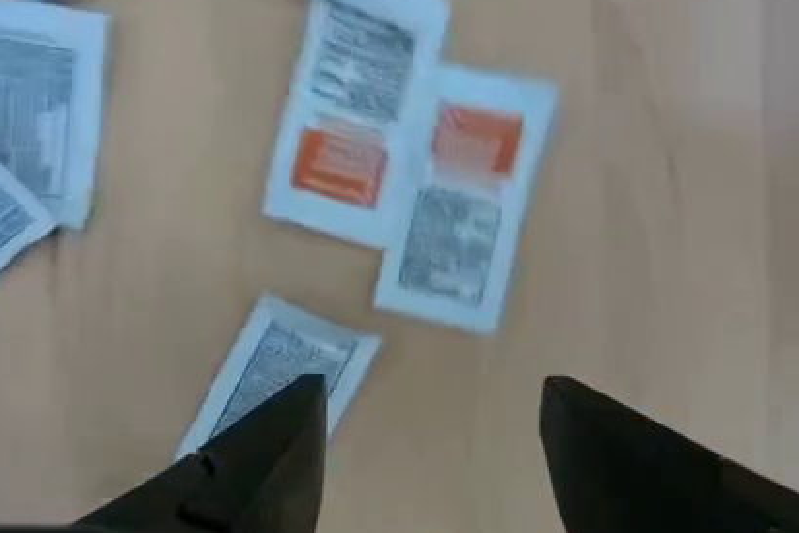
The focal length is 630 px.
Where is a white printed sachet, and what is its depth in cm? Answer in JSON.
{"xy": [448, 262], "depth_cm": 14.5}
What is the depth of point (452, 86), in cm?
14.3
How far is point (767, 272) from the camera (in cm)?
15.4
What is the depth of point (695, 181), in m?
0.151
